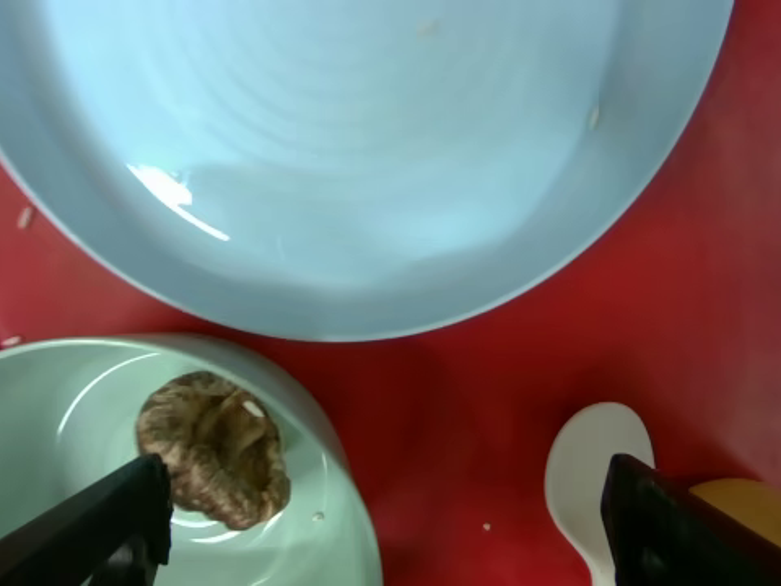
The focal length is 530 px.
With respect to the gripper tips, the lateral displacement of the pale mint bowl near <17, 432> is 11 cm to the left.
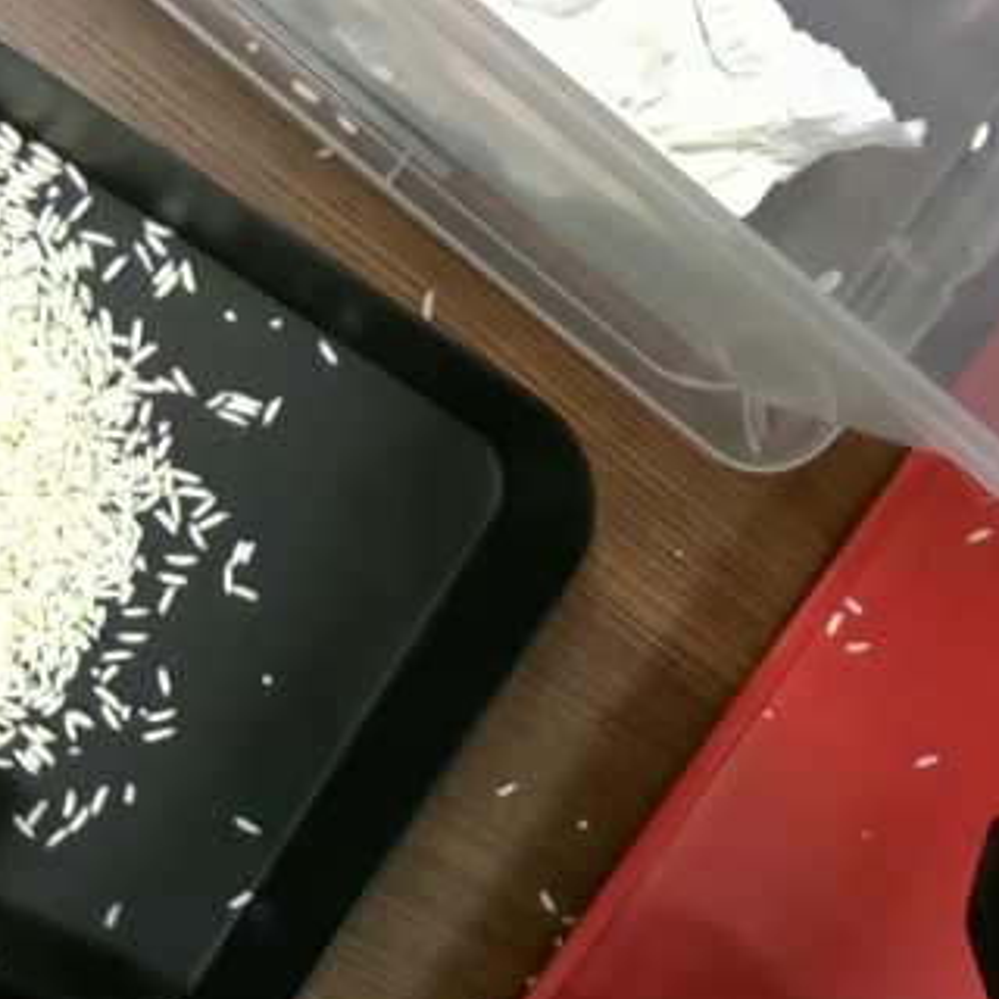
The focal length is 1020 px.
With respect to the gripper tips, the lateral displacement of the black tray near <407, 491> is 2 cm to the left.
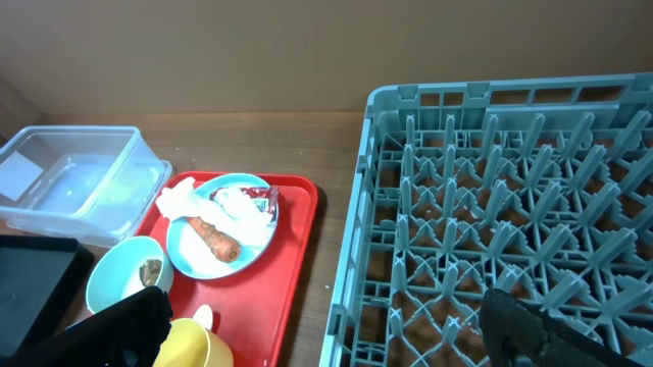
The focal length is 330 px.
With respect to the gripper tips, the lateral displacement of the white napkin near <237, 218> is 13 cm to the left.
